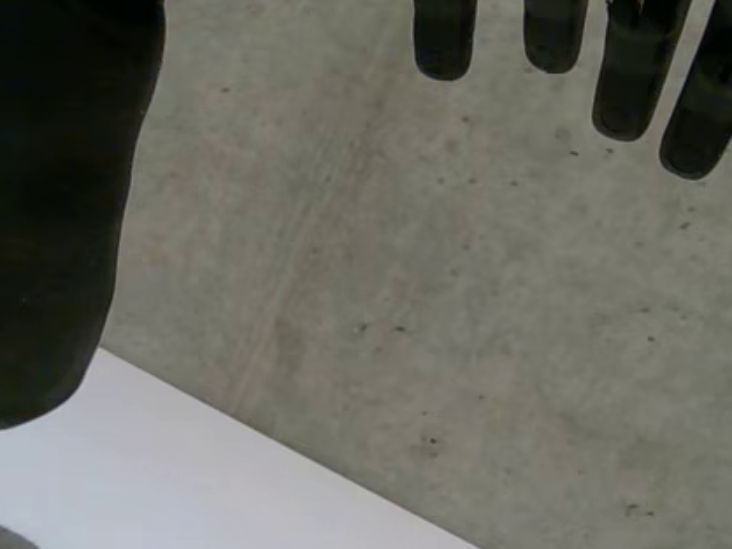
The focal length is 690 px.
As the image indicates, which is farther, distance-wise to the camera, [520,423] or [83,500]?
[520,423]

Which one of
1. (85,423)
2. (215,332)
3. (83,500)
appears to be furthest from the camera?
(215,332)

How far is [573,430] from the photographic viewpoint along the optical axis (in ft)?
2.110

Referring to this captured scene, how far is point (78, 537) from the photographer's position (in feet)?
1.526

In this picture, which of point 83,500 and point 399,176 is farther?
point 399,176

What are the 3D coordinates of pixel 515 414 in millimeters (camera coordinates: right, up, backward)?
(146, -137, -660)

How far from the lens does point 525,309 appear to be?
2.147 ft

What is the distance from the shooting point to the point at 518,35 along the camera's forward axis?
25.62 inches

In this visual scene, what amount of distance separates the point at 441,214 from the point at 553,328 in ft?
0.507

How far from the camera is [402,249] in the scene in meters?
0.689

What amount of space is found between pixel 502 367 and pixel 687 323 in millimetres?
175

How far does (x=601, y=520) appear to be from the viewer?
0.637m

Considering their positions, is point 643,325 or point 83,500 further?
point 643,325

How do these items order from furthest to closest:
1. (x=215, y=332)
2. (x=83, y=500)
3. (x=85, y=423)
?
(x=215, y=332) > (x=85, y=423) > (x=83, y=500)

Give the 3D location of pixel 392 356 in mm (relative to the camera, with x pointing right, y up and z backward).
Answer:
(27, -83, -695)

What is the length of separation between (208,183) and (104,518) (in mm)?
373

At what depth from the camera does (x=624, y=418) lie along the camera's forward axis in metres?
0.629

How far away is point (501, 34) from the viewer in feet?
2.150

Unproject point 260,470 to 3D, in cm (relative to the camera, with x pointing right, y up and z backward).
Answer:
(-9.9, -18.6, -65.2)

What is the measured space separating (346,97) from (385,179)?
9.1 centimetres

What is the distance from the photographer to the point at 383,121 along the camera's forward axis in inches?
27.25

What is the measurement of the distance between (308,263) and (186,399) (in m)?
0.198

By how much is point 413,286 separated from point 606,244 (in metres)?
0.189
